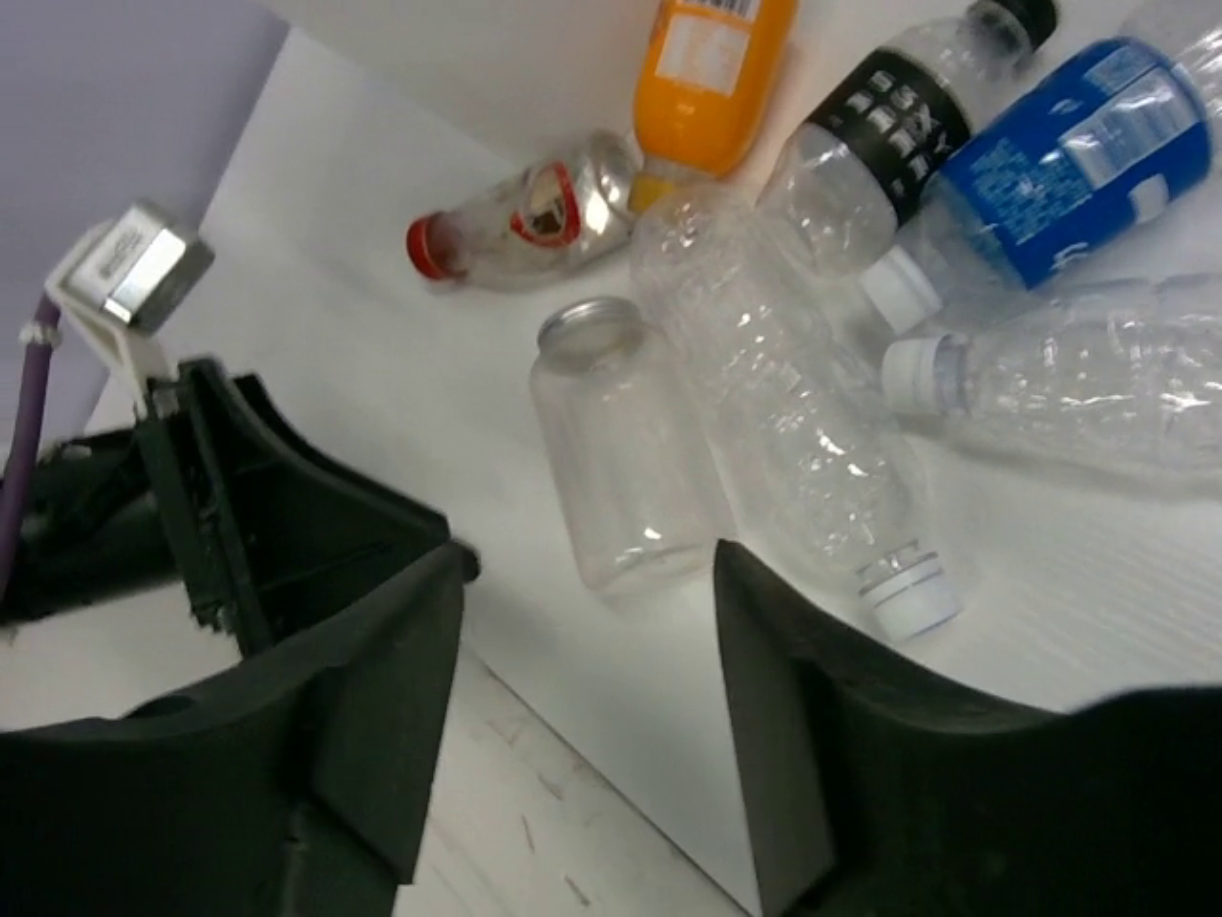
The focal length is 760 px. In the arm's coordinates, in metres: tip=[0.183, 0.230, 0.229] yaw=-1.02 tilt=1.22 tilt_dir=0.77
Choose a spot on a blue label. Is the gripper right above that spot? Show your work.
Blue label: pixel (1093, 153)
Where the gripper would land: (856, 623)
Error right in the image ~ 0.110 m
Error up in the image ~ 0.144 m
Image right, in the arm's axes = (cos(yaw), sin(yaw)) = (cos(-1.02), sin(-1.02)) = (0.523, -0.852)
Image up, in the arm's axes = (-sin(yaw), cos(yaw)) = (0.852, 0.523)
Move = error right * image right + error up * image up = 0.110 * (0.523, -0.852) + 0.144 * (0.852, 0.523) = (0.180, -0.018) m
Target = tip + move = (0.183, 0.230) + (0.180, -0.018) = (0.363, 0.212) m
Length of the move = sqrt(0.180**2 + (-0.018)**2) = 0.181 m
Lined up (within 0.02 m)? 0.181 >= 0.02, so no
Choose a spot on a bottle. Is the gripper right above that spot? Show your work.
Bottle: pixel (711, 71)
Where the gripper would land: (856, 623)
Error right in the image ~ -0.022 m
Error up in the image ~ 0.236 m
Image right, in the arm's axes = (cos(yaw), sin(yaw)) = (cos(-1.02), sin(-1.02)) = (0.523, -0.852)
Image up, in the arm's axes = (-sin(yaw), cos(yaw)) = (0.852, 0.523)
Move = error right * image right + error up * image up = -0.022 * (0.523, -0.852) + 0.236 * (0.852, 0.523) = (0.190, 0.142) m
Target = tip + move = (0.183, 0.230) + (0.190, 0.142) = (0.373, 0.372) m
Length of the move = sqrt(0.190**2 + 0.142**2) = 0.237 m
Lined up (within 0.02 m)? 0.237 >= 0.02, so no
